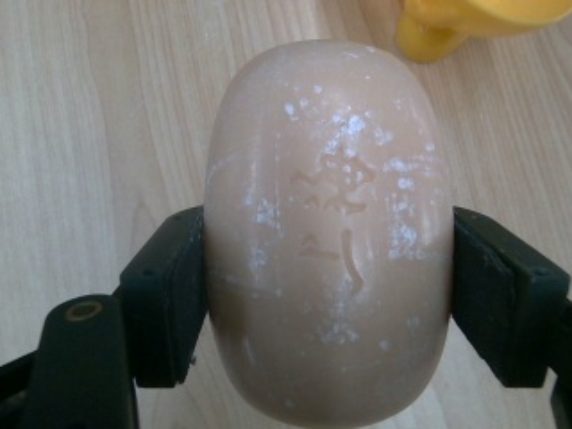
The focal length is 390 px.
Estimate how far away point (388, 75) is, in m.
0.084
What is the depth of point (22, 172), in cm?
17.6
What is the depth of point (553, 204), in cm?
17.7
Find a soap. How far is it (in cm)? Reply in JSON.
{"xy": [328, 229], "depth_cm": 7.5}
